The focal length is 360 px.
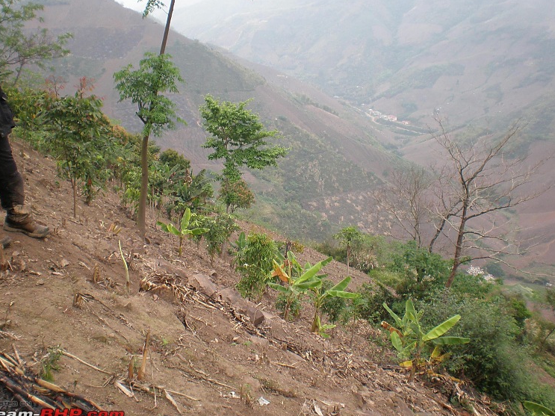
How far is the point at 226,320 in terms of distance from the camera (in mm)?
4289

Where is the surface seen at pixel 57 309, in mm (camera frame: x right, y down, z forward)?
(-1657, 766, 2728)

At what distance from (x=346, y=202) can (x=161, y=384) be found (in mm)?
39159

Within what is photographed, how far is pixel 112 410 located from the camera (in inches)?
81.4

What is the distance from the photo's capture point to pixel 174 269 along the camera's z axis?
5154 millimetres

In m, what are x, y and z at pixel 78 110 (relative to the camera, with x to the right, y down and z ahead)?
(-2.90, -1.43, 5.25)

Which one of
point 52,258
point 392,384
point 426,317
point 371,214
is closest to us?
point 52,258

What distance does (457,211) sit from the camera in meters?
11.7

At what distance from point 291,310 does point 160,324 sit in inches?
153

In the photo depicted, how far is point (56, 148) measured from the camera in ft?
18.0

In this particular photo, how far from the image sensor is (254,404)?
2748mm

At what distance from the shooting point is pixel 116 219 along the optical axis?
858 cm

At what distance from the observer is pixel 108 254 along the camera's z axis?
4.24 meters

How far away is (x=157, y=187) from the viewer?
11.5m

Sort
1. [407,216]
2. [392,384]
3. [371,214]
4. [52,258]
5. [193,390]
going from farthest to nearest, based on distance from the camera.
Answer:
[371,214], [407,216], [392,384], [52,258], [193,390]

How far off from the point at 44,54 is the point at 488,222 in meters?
48.4

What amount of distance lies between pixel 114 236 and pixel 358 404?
4.12 meters

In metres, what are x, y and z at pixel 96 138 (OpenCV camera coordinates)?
(-2.82, -1.09, 5.61)

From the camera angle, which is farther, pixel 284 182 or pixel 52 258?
pixel 284 182

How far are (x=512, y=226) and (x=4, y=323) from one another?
51.6 meters

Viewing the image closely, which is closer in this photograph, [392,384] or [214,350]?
[214,350]

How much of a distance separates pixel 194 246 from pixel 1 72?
1031 centimetres

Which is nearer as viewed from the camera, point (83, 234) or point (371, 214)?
point (83, 234)
